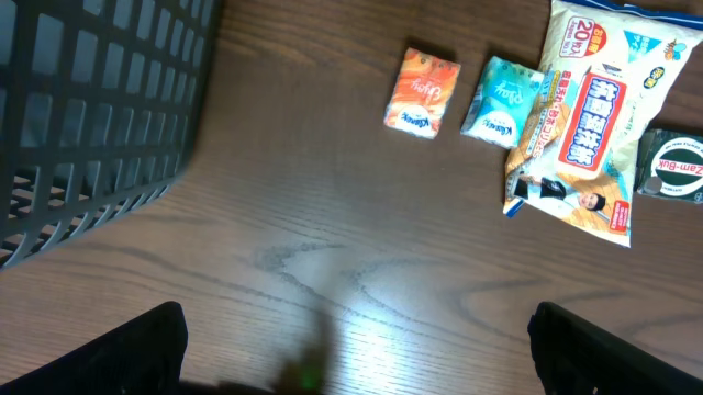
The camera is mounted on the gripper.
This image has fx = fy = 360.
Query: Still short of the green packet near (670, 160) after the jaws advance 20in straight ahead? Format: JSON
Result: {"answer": false}
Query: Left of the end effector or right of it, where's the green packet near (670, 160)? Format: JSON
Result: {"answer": "right"}
